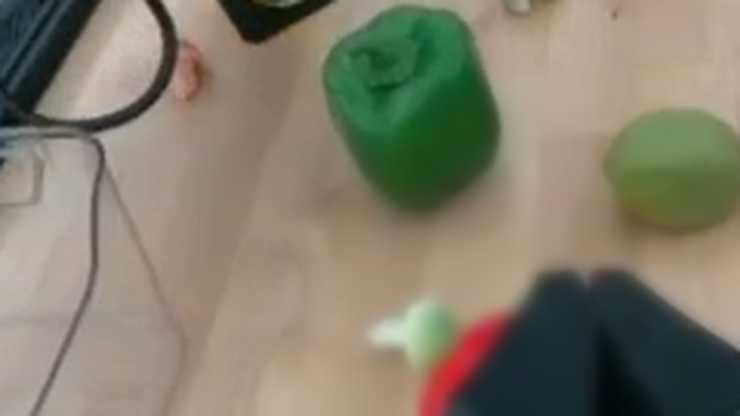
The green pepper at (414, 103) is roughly 0.07m across.
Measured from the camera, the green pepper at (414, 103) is 0.42m away.
